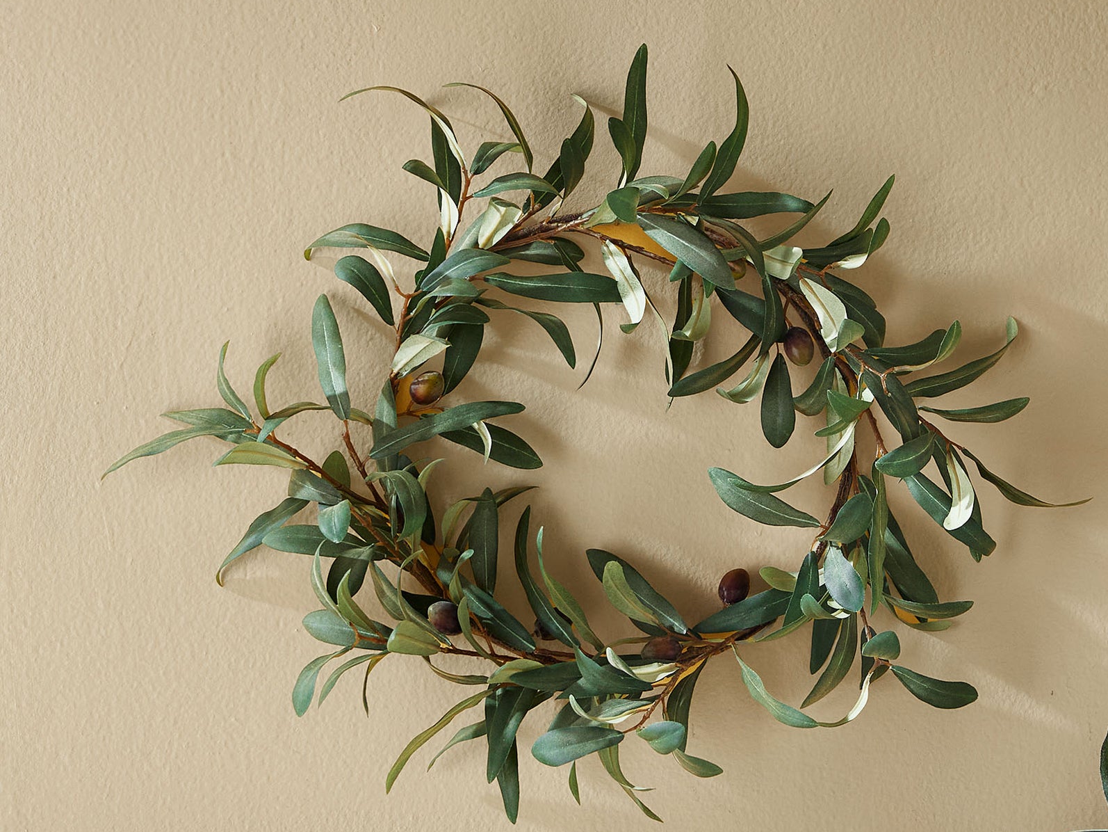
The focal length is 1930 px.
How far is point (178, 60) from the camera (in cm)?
111.6
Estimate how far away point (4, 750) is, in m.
1.108
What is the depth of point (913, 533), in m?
1.118
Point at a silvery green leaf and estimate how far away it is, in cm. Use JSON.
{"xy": [330, 357], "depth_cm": 107.4}
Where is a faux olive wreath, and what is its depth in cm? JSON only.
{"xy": [470, 534], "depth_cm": 109.3}
